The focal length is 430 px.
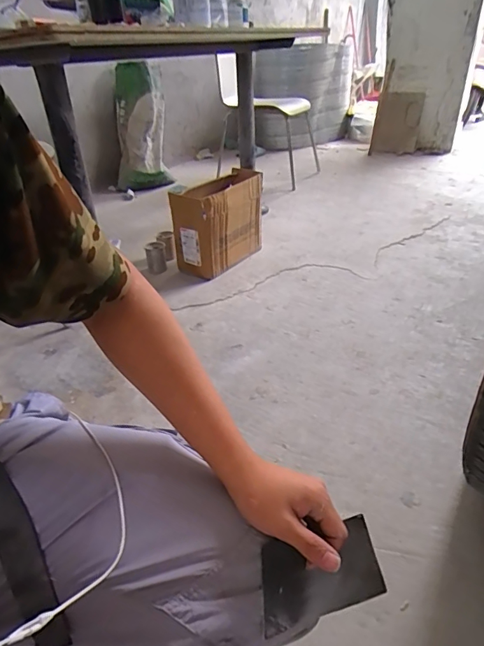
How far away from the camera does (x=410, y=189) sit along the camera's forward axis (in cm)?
213.3

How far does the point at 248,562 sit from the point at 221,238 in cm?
115.1

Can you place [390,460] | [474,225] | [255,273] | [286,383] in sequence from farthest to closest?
1. [474,225]
2. [255,273]
3. [286,383]
4. [390,460]

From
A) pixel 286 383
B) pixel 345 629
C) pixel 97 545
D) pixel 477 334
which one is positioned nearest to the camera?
pixel 97 545

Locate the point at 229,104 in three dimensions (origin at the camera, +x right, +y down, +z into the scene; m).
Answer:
(-0.063, -1.106, 2.192)

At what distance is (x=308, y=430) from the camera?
35.89 inches

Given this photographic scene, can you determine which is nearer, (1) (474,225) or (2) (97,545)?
(2) (97,545)

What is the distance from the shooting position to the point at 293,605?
40.8cm

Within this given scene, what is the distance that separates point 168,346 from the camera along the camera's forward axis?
441 mm

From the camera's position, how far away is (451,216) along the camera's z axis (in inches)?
71.91

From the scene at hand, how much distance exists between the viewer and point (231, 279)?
147.1cm

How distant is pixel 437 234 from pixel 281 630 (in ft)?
5.341

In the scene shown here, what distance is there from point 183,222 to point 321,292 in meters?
0.504

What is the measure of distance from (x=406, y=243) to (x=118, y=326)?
58.00 inches

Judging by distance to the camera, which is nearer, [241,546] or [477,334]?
[241,546]

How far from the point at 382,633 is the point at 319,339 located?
70.0cm

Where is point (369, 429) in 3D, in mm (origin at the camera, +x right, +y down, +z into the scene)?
(266, 222, 904)

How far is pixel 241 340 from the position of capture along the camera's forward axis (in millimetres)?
1196

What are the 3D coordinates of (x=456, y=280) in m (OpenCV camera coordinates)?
(0.695, -0.137, 1.403)

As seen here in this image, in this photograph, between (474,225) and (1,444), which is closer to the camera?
(1,444)

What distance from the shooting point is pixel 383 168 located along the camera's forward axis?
251.5 centimetres

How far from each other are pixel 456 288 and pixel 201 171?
5.853ft

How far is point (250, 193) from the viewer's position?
4.925 feet
